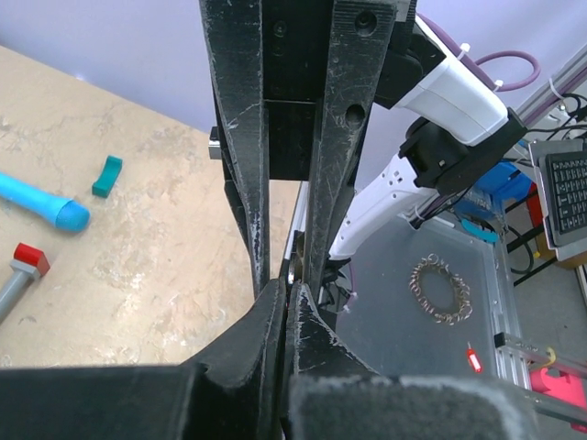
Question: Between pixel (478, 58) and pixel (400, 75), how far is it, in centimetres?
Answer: Roughly 48.6cm.

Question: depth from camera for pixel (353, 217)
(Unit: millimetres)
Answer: Roughly 579mm.

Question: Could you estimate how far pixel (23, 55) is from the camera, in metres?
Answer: Roughly 0.814m.

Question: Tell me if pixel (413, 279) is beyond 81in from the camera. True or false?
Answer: False.

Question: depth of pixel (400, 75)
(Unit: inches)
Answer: Roughly 10.7in.

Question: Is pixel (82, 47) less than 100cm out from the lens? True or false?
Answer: True.

